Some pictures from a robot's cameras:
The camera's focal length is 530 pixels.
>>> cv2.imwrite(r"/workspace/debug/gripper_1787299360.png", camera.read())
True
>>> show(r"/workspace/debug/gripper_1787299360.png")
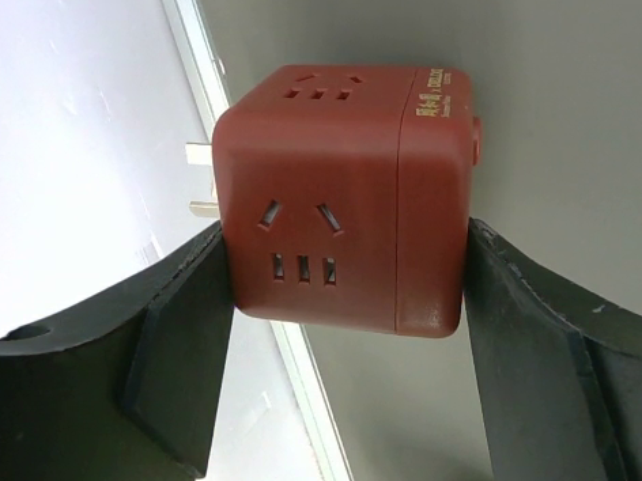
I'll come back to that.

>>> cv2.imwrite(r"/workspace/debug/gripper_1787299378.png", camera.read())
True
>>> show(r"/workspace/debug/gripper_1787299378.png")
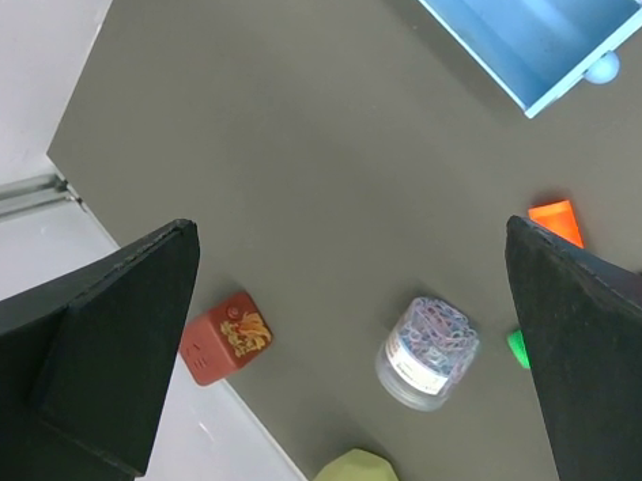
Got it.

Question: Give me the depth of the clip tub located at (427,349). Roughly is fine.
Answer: 0.36 m.

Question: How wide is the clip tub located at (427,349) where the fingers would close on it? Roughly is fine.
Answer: 0.06 m.

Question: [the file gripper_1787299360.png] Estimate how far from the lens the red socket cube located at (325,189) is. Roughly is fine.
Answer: 0.12 m.

